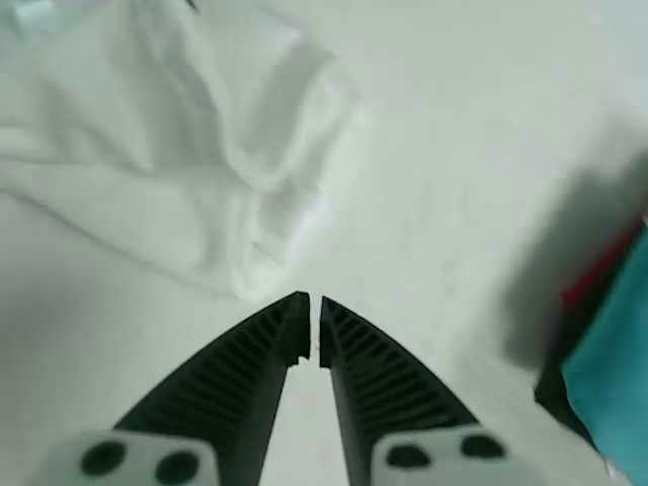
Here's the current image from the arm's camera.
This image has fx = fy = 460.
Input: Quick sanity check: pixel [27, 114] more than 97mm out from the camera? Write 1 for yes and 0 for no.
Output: 1
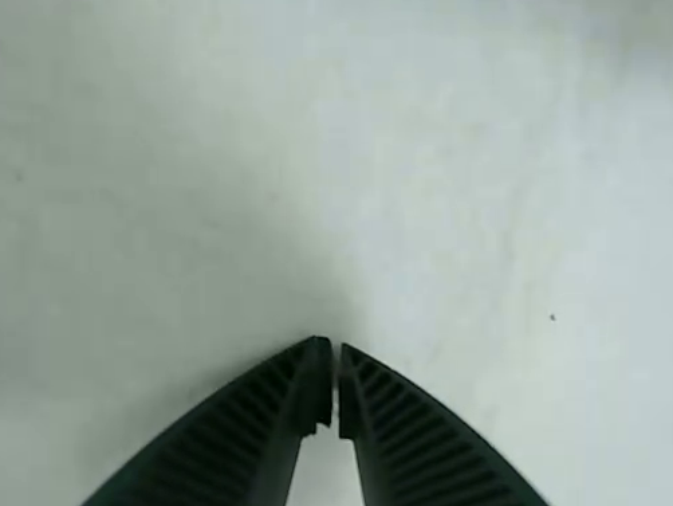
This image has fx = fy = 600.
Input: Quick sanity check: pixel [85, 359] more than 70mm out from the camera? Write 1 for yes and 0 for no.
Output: 1
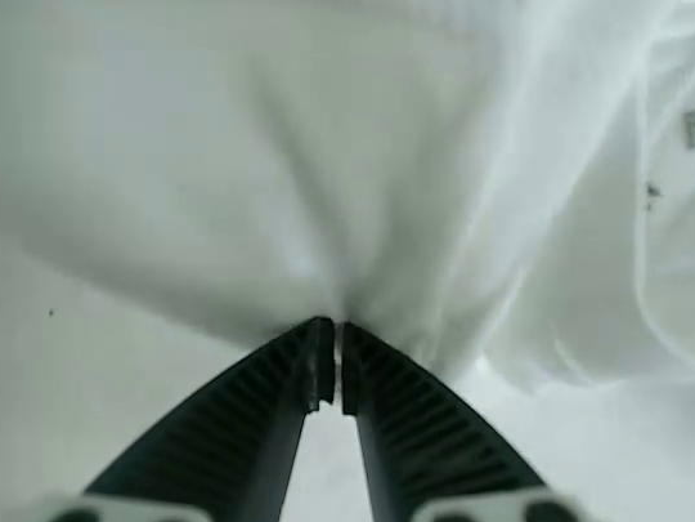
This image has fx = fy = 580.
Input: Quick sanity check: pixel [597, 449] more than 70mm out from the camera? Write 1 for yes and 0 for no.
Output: 1
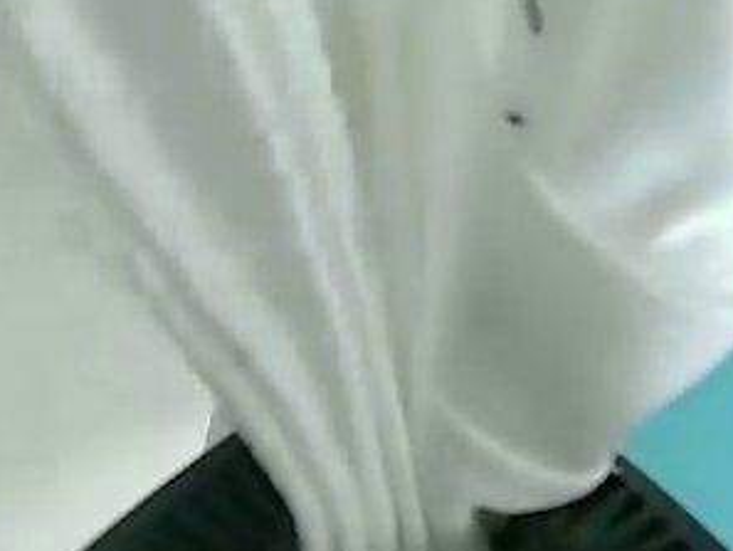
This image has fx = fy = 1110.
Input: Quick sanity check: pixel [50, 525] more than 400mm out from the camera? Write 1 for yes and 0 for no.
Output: 0
